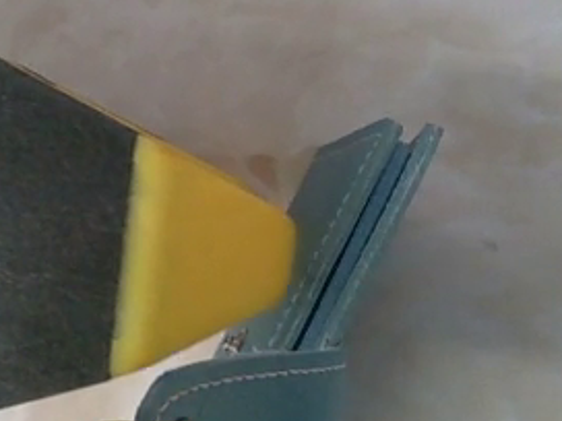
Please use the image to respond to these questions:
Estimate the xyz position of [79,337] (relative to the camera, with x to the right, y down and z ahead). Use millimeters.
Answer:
(-29, 18, 115)

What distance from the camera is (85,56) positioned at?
28.4 centimetres

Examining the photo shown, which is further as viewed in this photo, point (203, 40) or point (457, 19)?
point (203, 40)

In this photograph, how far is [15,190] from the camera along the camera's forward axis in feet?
0.36

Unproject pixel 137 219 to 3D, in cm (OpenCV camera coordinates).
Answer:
(-2.0, 0.1, 11.5)

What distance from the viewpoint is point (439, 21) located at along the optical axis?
8.94 inches

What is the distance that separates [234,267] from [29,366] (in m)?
0.04

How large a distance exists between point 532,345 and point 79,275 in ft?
0.38

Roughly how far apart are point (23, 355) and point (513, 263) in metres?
0.12

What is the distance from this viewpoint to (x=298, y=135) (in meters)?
0.23

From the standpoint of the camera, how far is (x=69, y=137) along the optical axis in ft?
0.37

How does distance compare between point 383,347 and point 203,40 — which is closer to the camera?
point 383,347

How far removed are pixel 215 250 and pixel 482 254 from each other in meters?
0.10

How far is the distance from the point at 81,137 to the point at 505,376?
0.12 m

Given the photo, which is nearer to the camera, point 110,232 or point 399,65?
point 110,232

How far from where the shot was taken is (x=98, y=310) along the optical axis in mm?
115

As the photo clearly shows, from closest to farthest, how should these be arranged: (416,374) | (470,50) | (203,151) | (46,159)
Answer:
(46,159)
(416,374)
(470,50)
(203,151)

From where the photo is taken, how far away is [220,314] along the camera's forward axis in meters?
0.13

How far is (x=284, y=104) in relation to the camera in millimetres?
241

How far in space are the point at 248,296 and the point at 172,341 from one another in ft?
0.06

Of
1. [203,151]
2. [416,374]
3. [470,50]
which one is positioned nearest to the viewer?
[416,374]

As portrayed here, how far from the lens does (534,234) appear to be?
0.20 meters

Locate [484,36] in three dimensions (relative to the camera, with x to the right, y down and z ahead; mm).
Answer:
(52, -46, 220)
